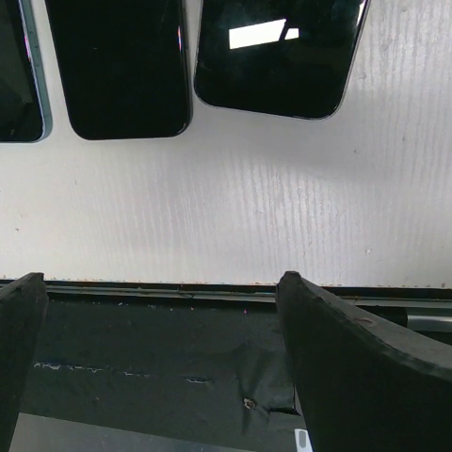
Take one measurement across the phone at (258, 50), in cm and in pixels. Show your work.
Physical size ≈ 7.0 cm
Opposite edges: (198, 45), (351, 60)
Apparent size = √((351 - 198)² + (60 - 45)²) = 154 px
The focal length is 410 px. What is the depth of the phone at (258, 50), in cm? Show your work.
Distance = focal length · physical size / apparent size = 410 · 7.0 / 154 = 18.6 cm
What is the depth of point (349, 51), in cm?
17.7
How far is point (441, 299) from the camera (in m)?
0.220
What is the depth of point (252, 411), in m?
0.292
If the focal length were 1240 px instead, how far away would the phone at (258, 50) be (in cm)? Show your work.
Distance = focal length · physical size / apparent size = 1240 · 7.0 / 154 = 56.4 cm
